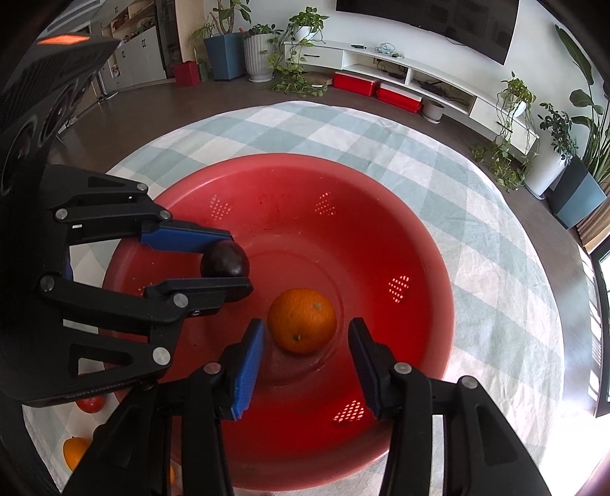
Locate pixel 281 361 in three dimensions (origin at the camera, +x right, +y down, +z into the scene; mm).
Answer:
(-15, 60, 138)

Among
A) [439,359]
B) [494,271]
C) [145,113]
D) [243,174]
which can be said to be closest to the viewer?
[439,359]

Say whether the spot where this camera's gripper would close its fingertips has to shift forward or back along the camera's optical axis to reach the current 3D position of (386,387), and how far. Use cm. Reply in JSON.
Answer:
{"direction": "back", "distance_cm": 6.0}

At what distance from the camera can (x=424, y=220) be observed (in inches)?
8.09

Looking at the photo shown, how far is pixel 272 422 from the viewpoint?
0.335ft

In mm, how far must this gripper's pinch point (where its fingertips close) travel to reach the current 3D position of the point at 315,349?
16

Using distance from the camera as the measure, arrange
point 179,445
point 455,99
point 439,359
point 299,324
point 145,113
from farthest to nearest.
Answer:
1. point 145,113
2. point 455,99
3. point 299,324
4. point 439,359
5. point 179,445

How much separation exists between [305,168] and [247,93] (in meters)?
1.94

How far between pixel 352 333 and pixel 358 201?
0.292 feet

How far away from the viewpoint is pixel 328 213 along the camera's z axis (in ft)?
0.56

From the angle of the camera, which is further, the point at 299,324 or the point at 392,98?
the point at 392,98

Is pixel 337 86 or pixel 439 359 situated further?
pixel 337 86

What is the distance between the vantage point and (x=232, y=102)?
4.605 feet

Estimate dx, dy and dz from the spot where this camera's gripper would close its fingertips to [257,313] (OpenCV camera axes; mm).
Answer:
(-34, -4, 23)

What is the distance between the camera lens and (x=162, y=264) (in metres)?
0.14

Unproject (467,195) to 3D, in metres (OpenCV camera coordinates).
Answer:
(0.202, -0.087, 0.232)

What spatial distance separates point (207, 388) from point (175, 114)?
208.0cm

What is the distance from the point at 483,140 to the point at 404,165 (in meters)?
2.00

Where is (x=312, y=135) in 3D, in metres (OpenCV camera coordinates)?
(0.009, -0.167, 0.270)

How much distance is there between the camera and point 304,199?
16.8cm

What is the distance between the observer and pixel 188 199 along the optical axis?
0.462ft

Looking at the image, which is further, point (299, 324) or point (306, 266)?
point (306, 266)

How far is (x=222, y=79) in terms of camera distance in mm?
1715

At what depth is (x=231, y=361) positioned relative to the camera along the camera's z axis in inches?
3.31

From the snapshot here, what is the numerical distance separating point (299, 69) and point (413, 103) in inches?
36.48

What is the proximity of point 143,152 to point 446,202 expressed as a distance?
1.351ft

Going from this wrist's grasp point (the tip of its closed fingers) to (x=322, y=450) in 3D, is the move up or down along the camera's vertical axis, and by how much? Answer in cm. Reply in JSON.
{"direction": "down", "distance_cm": 4.0}
